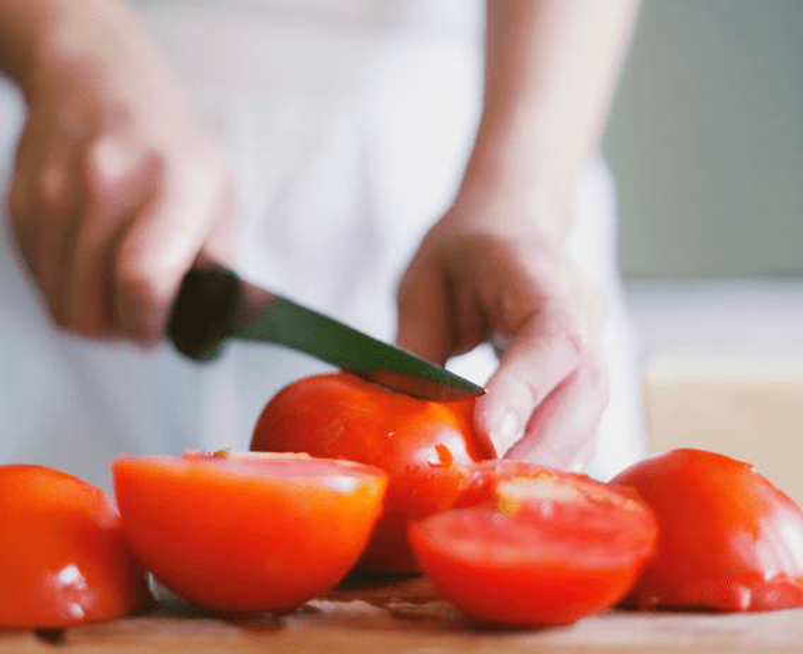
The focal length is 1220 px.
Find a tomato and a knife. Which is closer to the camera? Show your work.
Tomato: at (248, 526), depth ~ 29.2 cm
Knife: at (300, 331), depth ~ 39.8 cm
Comparison: 29.2 < 39.8
Answer: tomato
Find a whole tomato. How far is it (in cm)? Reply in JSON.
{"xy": [378, 444], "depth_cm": 34.1}
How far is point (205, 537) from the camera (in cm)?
29.3
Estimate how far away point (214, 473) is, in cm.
29.3
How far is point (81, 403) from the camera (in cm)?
51.9
